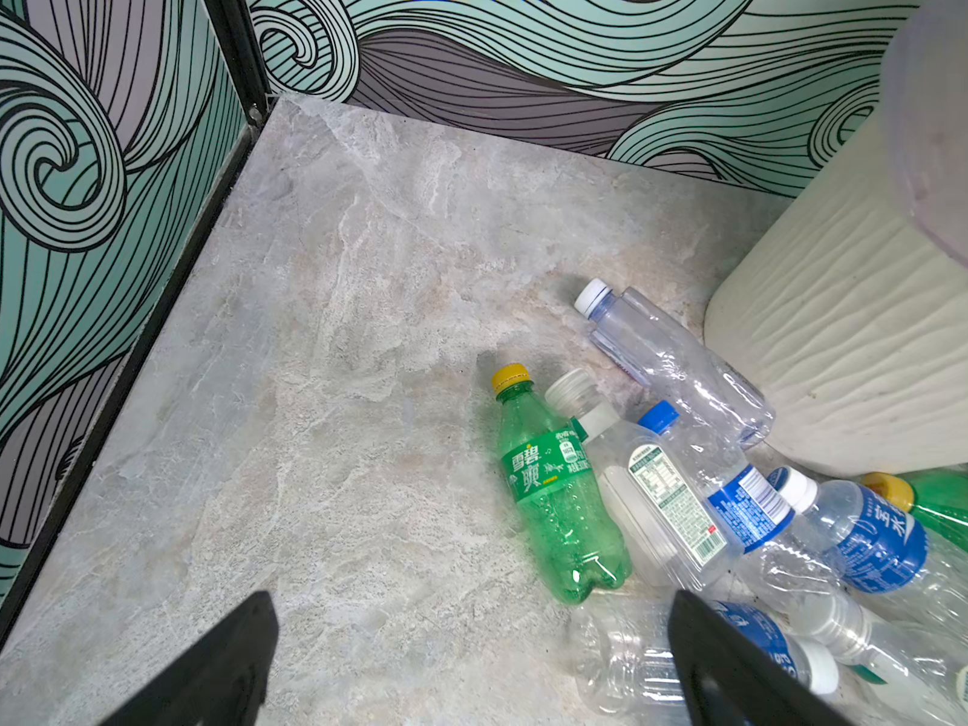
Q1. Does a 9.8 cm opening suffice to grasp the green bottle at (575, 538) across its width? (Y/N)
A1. Y

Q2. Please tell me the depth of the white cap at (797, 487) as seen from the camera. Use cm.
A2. 30.9 cm

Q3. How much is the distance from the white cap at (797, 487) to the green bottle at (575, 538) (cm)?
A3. 18.7 cm

